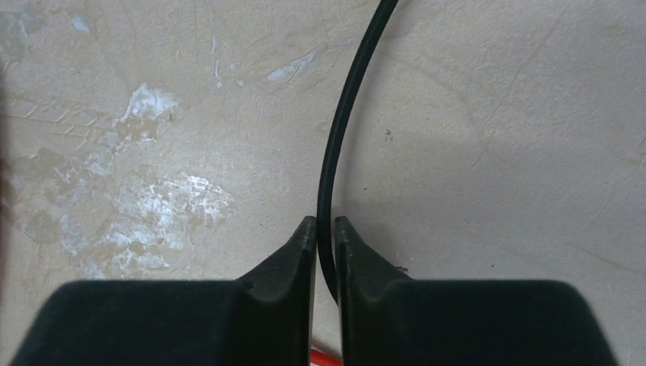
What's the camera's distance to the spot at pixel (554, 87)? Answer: 138 millimeters
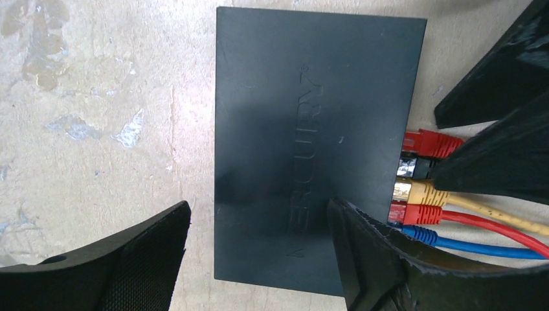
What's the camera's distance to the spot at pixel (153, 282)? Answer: 96 millimeters
